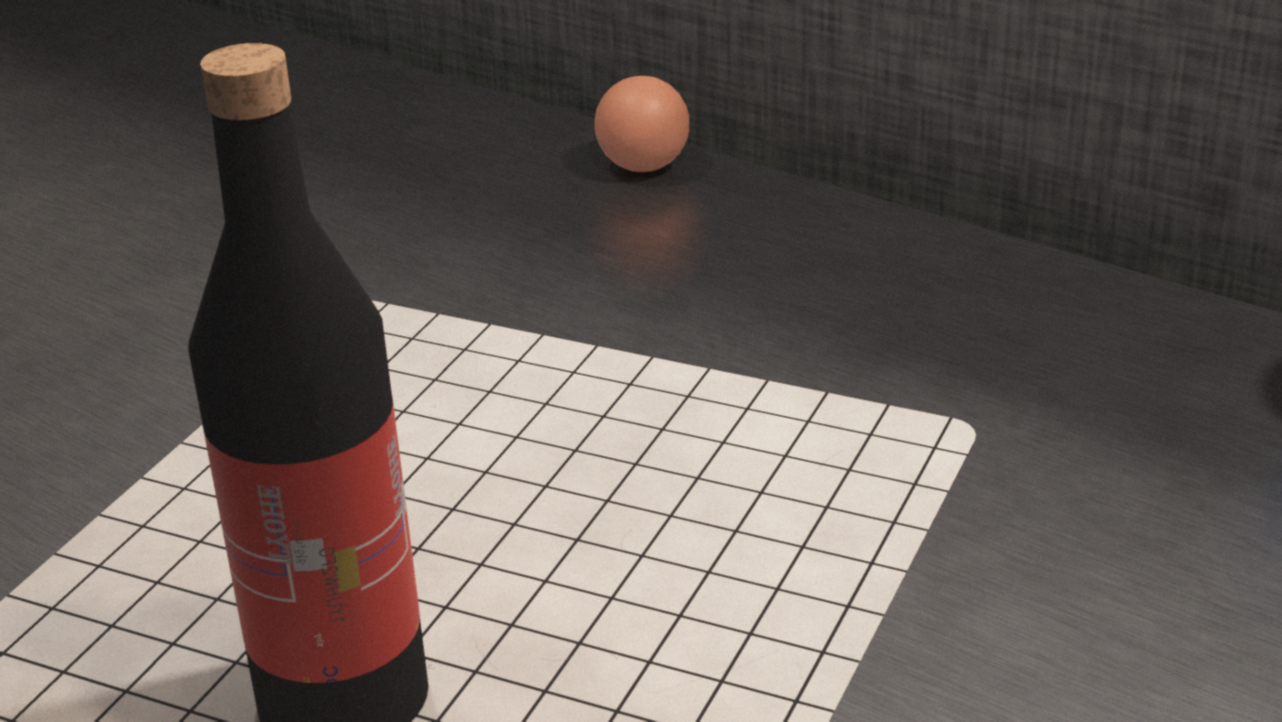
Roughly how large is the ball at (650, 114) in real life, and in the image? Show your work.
Physical size ≈ 6.3 cm
Opposite edges: (608, 157), (675, 90)
Size in pixels = sqrt((675 - 608)^2 + (157 - 90)^2) = 95 px
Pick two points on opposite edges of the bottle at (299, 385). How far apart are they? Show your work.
Physical size ≈ 7.4 cm
Opposite edges: (198, 399), (388, 374)
Size in pixels = sqrt((388 - 198)^2 + (399 - 374)^2) = 192 px
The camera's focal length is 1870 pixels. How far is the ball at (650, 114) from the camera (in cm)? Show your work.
Distance = focal length * physical size / size in pixels = 1870 * 6.3 / 95 = 124.0 cm
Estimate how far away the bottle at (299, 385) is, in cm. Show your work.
Distance = focal length * physical size / size in pixels = 1870 * 7.4 / 192 = 72.1 cm
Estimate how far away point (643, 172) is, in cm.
127.0
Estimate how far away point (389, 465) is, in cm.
75.0
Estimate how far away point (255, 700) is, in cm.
81.8
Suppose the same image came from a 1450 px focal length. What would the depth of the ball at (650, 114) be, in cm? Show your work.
Distance = focal length * physical size / size in pixels = 1450 * 6.3 / 95 = 96.2 cm
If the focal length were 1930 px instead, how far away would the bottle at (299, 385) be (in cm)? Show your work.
Distance = focal length * physical size / size in pixels = 1930 * 7.4 / 192 = 74.4 cm
